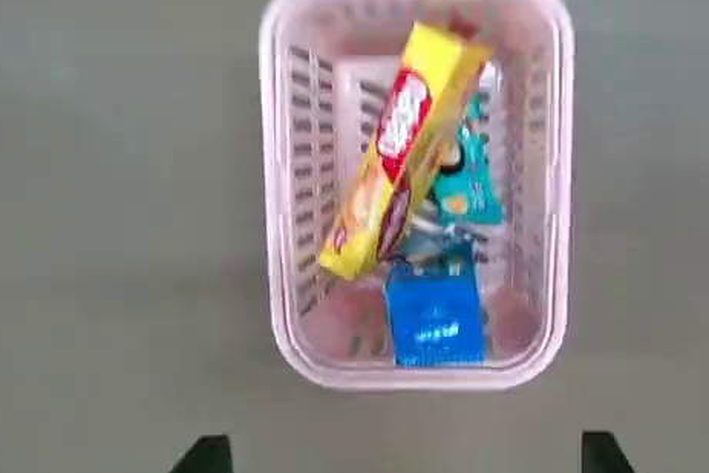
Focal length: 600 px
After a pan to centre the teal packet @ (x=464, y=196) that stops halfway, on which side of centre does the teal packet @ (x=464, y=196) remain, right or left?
Right.
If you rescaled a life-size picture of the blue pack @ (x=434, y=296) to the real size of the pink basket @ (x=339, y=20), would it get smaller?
No.
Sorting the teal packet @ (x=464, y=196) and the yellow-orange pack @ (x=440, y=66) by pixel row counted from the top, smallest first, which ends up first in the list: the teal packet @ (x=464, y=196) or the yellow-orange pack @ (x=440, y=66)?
The yellow-orange pack.
